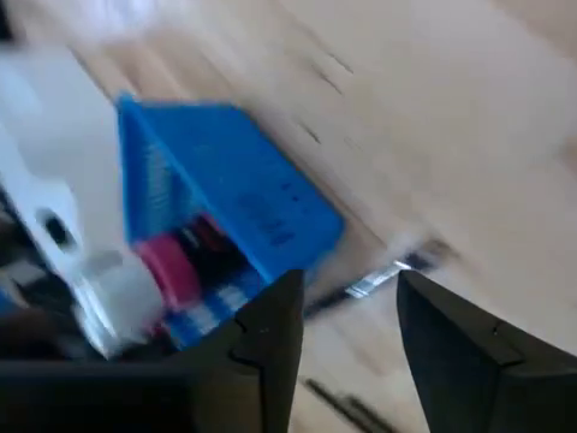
hey which is further back, pixel column 164, row 225 or pixel column 96, row 124
pixel column 96, row 124

Distance between pixel column 457, row 185 and pixel column 96, row 124 please
Answer in centimeters.
29.6 cm

Roughly how far is pixel column 335, row 72 from pixel column 164, row 225 in the actual scene, in centimeters?
16.2 cm

Answer this for the image: pixel column 335, row 72 closer to the camera than pixel column 154, row 201? (Y/N)
Y

what is distance between pixel column 360, row 58 and pixel column 506, row 34
Answer in centimeters.
5.2 cm

If I'm looking through this camera, how far away is pixel column 360, row 58, in centimeters?
14.2 cm

